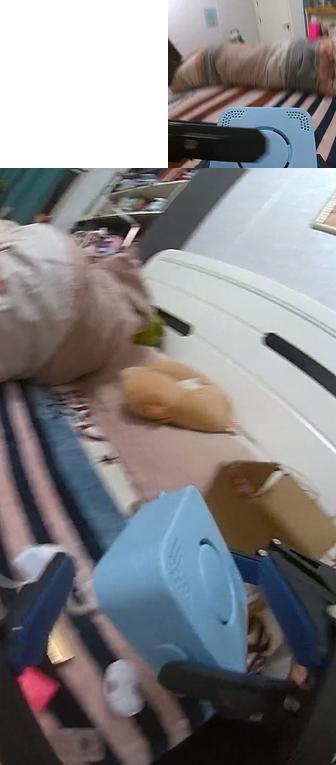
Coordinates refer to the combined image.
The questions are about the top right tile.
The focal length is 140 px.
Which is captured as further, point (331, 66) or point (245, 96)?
point (245, 96)

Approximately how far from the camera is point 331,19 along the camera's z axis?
2.283 metres

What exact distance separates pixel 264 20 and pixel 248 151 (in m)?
3.779

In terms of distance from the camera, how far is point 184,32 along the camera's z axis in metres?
2.243

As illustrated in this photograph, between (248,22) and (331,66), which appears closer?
(331,66)

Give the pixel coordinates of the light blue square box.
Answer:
[263, 158]

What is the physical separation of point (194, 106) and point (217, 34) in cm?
239.9

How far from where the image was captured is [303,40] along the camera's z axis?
680 mm

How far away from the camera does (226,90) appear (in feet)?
2.689

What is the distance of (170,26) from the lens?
2.025 metres

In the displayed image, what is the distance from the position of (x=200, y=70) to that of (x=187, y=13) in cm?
201.1

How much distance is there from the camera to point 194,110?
2.080 feet

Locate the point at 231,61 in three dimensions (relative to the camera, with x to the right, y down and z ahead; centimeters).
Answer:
(-10.9, -12.5, 77.9)

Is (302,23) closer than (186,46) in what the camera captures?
No

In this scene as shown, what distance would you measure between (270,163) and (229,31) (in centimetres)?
315.9

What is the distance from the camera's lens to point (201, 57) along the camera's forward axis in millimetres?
872

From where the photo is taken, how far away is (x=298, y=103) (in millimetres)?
557

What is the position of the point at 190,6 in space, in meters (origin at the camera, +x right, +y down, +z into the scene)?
(-1.149, -1.531, 2.223)
